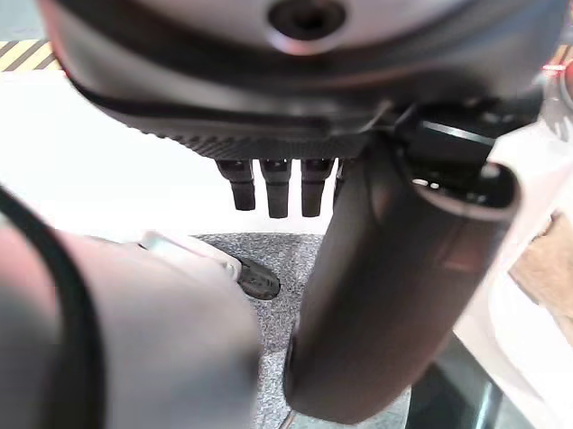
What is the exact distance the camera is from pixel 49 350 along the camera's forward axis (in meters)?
0.064

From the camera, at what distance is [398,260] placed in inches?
2.37

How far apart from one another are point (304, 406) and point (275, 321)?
1.753 feet

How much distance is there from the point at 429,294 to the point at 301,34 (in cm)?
6.0

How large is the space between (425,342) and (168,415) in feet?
0.257

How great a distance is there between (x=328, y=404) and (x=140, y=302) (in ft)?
0.241

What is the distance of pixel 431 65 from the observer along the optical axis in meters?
0.045

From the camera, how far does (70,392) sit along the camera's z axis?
6.4 centimetres

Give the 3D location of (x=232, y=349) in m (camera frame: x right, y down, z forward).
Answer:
(-0.024, 0.061, 0.122)

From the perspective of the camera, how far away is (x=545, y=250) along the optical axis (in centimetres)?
29.6

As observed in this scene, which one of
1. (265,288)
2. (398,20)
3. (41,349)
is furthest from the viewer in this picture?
(265,288)

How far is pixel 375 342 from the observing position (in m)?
0.072

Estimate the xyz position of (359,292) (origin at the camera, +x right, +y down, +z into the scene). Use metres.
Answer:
(0.019, 0.020, 0.067)

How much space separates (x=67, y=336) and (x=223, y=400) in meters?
0.062

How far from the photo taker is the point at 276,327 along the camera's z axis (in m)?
0.599

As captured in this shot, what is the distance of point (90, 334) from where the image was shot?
0.239 ft

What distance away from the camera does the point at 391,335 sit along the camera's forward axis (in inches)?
2.75

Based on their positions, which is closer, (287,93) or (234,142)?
(287,93)

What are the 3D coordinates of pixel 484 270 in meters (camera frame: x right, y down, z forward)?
(0.045, 0.013, 0.059)

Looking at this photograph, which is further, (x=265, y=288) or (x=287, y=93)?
(x=265, y=288)

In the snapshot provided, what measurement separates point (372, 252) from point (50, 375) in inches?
3.10

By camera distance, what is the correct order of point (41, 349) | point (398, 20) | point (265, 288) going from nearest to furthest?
1. point (398, 20)
2. point (41, 349)
3. point (265, 288)

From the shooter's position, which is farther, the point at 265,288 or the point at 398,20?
the point at 265,288
